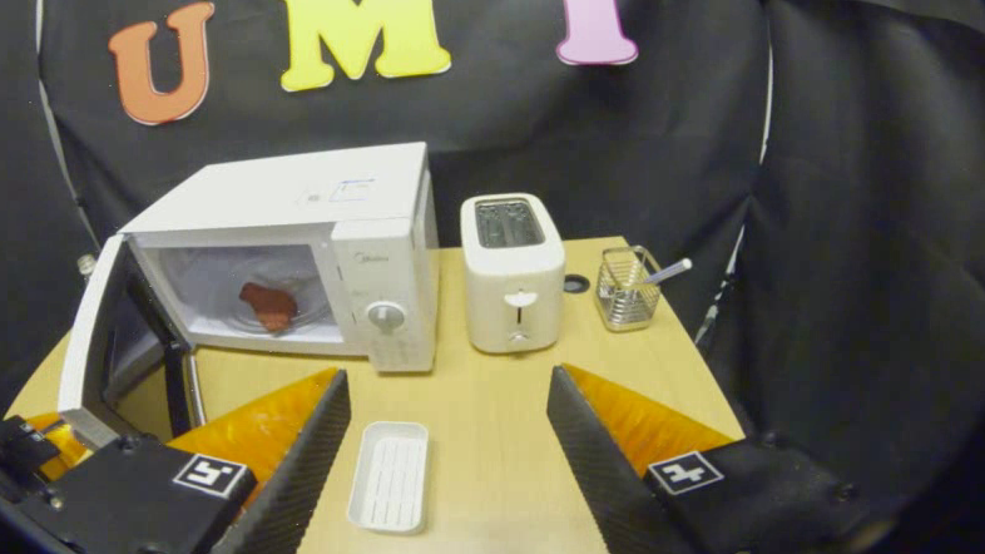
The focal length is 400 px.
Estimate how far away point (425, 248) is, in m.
0.49
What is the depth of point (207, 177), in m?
0.62
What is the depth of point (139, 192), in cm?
87.6
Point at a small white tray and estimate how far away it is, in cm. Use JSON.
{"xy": [392, 459], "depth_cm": 36.8}
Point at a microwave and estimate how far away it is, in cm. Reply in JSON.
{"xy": [275, 258], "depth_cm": 70.4}
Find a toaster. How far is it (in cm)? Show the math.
Pixel: (509, 231)
Edge pixels: (465, 276), (562, 269)
Apparent span = sqrt((562 - 465)^2 + (276 - 269)^2) = 97 px
Real span ≈ 11.8 cm
Distance from the camera = focal length * real span / apparent span = 400 * 11.8 / 97 = 48.7 cm
